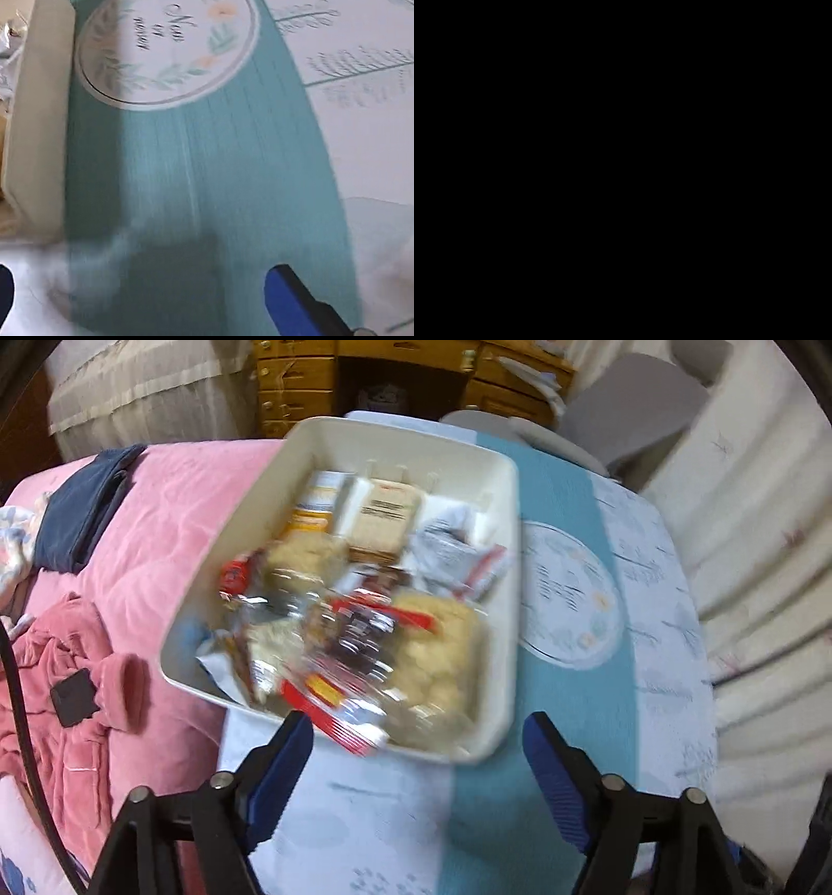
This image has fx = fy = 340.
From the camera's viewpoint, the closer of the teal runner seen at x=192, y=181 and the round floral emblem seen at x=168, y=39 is the teal runner.
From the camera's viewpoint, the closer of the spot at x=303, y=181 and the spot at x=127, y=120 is the spot at x=303, y=181.
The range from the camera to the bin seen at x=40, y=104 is 25 centimeters.
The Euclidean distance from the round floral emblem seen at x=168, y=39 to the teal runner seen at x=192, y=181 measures 15 centimeters.
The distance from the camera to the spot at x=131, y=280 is 24 centimeters.
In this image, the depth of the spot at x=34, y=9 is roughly 25 centimeters.
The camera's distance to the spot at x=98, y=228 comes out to 26 centimeters.
